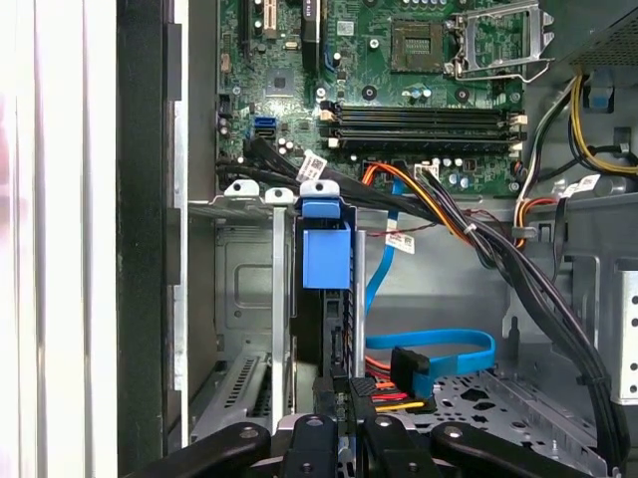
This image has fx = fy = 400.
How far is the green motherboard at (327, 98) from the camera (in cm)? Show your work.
Real size ≈ 23.9 cm
Opposite edges: (222, 98), (522, 98)
Size in the image = 522 - 222 = 300 px
Depth = focal length · real size / size in the image = 400 · 23.9 / 300 = 31.9 cm
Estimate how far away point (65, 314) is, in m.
0.332
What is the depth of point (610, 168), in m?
0.280
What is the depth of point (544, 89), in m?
0.328
